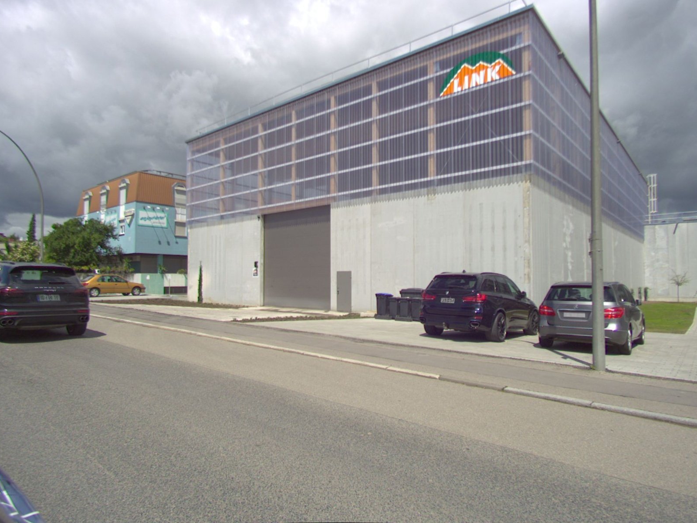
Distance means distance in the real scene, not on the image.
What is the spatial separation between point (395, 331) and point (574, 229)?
16192 millimetres

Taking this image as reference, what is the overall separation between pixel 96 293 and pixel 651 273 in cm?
5308

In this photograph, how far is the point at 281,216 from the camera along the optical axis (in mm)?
27980

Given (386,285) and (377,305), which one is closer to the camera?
(377,305)

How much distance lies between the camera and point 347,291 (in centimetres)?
2387

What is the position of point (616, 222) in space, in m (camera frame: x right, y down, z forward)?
(20.39, -2.90, 33.59)

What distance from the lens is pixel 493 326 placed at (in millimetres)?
10512

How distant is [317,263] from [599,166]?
19.5 meters

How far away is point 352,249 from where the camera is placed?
23669mm

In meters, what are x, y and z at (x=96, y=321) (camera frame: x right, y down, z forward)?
(-5.46, 1.26, 9.28)

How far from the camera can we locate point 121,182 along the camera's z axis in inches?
1740

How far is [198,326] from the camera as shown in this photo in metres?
12.2

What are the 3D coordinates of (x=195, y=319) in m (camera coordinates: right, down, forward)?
(-4.93, 1.83, 13.91)

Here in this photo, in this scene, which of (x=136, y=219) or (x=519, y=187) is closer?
(x=519, y=187)

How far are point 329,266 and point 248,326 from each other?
43.1 feet

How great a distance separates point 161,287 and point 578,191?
36.9 meters

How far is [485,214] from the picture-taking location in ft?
62.5

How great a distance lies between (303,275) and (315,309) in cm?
221

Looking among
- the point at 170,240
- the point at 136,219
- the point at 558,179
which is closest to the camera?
the point at 558,179

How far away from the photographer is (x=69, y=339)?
356 inches

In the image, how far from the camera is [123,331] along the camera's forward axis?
10.9m

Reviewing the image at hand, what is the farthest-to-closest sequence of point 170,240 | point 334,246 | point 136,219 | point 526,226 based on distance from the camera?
point 170,240
point 136,219
point 334,246
point 526,226

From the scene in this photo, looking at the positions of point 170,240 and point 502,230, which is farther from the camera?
point 170,240
